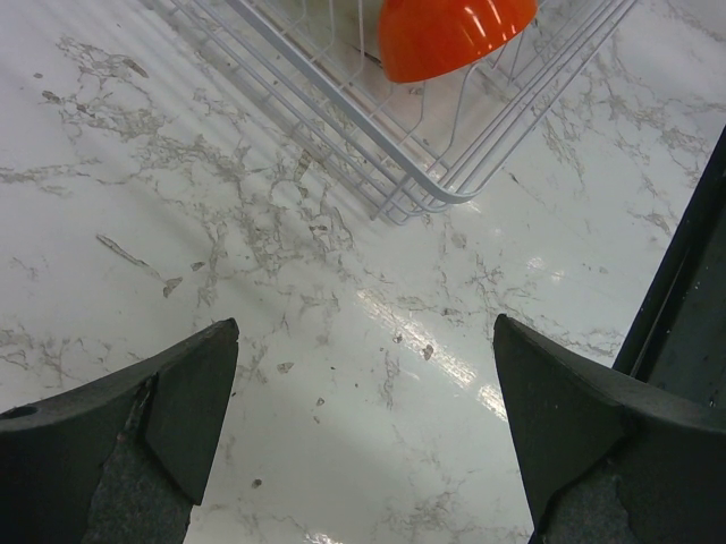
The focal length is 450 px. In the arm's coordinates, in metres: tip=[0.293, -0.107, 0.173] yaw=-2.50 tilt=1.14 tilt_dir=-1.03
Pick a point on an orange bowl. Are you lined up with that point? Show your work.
Orange bowl: pixel (429, 39)
Going straight down, the gripper lands at: (316, 358)
Offset right in the picture ~ 0.055 m
Offset up in the picture ~ 0.190 m
Picture right, in the arm's axes = (cos(yaw), sin(yaw)) = (cos(-2.50), sin(-2.50)) = (-0.801, -0.598)
Picture up, in the arm's axes = (-sin(yaw), cos(yaw)) = (0.598, -0.801)
Move = offset right * picture right + offset up * picture up = 0.055 * (-0.801, -0.598) + 0.190 * (0.598, -0.801) = (0.070, -0.185) m
Goal = tip + move = (0.293, -0.107) + (0.070, -0.185) = (0.363, -0.292) m
Length of the move = sqrt(0.070**2 + (-0.185)**2) = 0.198 m
Lined up (within 0.02 m)? 0.198 >= 0.02, so no
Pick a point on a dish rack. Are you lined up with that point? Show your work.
Dish rack: pixel (416, 147)
Going straight down, the gripper lands at: (316, 358)
Offset right in the picture ~ 0.077 m
Offset up in the picture ~ 0.170 m
Picture right, in the arm's axes = (cos(yaw), sin(yaw)) = (cos(-2.50), sin(-2.50)) = (-0.801, -0.598)
Picture up, in the arm's axes = (-sin(yaw), cos(yaw)) = (0.598, -0.801)
Move = offset right * picture right + offset up * picture up = 0.077 * (-0.801, -0.598) + 0.170 * (0.598, -0.801) = (0.040, -0.182) m
Goal = tip + move = (0.293, -0.107) + (0.040, -0.182) = (0.333, -0.289) m
Length of the move = sqrt(0.040**2 + (-0.182)**2) = 0.186 m
Lined up (within 0.02 m)? 0.186 >= 0.02, so no
